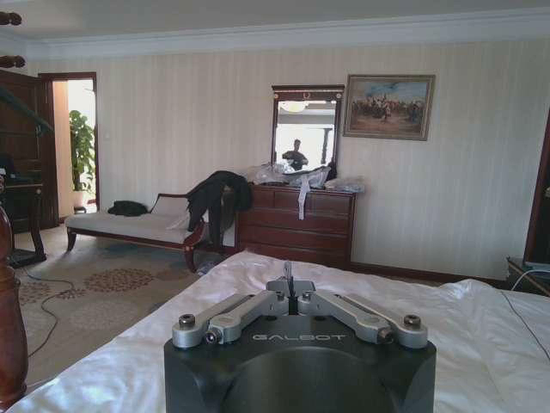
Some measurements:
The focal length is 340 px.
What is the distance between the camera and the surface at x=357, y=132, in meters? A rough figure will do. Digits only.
3.44
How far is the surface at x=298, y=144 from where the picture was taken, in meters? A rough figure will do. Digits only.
3.59
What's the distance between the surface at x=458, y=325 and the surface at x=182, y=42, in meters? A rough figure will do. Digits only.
3.95
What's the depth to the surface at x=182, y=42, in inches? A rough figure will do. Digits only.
153
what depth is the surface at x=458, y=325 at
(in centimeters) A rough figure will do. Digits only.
119
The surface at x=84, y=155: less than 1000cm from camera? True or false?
true
